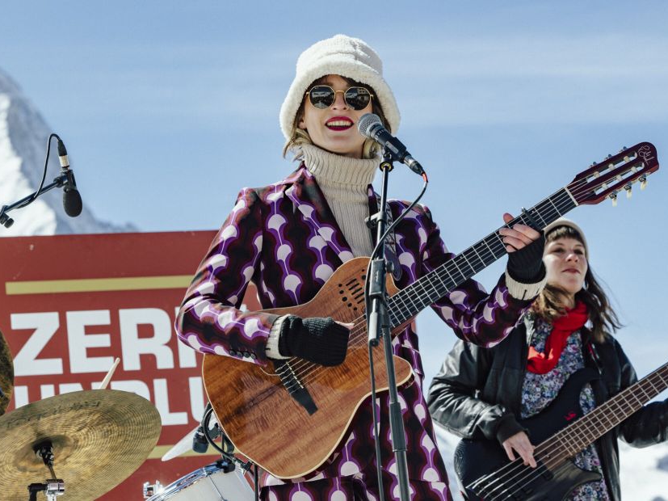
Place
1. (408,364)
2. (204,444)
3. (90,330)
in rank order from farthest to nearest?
1. (90,330)
2. (204,444)
3. (408,364)

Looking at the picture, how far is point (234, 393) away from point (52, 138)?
125cm

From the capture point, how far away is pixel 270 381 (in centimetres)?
327

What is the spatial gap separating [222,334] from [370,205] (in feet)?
2.11

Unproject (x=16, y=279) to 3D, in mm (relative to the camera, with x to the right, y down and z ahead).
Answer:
(-1649, 153, 5930)

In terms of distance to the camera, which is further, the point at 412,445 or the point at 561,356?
the point at 561,356

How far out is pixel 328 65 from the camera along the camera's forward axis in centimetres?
347

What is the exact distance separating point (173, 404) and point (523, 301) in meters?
3.07

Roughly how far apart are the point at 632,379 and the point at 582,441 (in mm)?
464

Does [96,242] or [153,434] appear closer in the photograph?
[153,434]

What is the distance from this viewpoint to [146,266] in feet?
20.0

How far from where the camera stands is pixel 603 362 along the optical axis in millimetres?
4749

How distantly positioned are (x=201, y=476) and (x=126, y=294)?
217cm

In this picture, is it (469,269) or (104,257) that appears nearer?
(469,269)

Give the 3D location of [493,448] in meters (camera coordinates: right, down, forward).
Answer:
(0.63, 0.78, 4.54)

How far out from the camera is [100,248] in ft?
19.9

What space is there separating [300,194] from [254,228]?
0.19 m

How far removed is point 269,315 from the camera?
3.10 meters

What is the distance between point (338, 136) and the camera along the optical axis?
3.45 m

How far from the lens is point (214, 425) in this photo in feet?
14.3

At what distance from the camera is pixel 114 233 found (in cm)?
599

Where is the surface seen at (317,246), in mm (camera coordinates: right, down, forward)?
(-49, -10, 3295)

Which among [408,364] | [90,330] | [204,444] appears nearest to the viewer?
[408,364]
